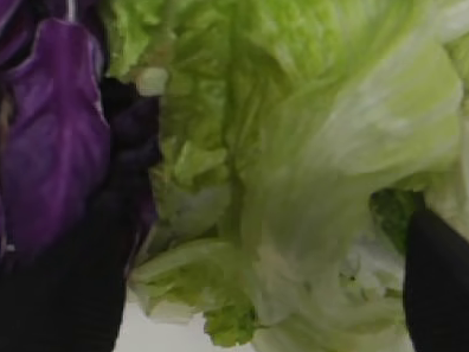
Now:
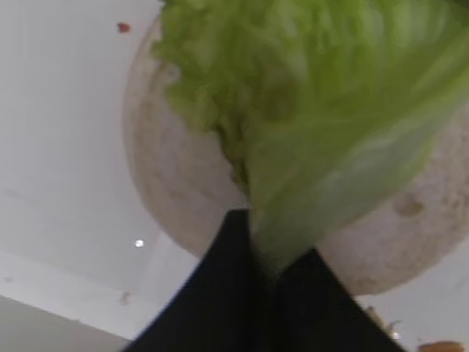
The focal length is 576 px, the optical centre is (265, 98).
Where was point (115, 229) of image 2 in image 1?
out of view
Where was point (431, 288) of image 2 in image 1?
out of view
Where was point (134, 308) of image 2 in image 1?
out of view
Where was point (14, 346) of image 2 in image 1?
out of view
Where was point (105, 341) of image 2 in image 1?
out of view
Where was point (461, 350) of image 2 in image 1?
out of view
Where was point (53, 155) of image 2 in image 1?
out of view
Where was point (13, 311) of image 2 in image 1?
out of view
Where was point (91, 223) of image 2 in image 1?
out of view
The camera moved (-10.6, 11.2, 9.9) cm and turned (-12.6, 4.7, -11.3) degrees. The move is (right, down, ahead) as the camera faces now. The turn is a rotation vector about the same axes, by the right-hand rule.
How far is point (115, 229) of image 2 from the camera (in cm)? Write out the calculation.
Same point in image 1: out of view, so can't triangulate
Estimated depth: about 17.1 cm
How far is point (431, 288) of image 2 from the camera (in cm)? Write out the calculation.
Same point in image 1: out of view, so can't triangulate
Estimated depth: about 17.2 cm
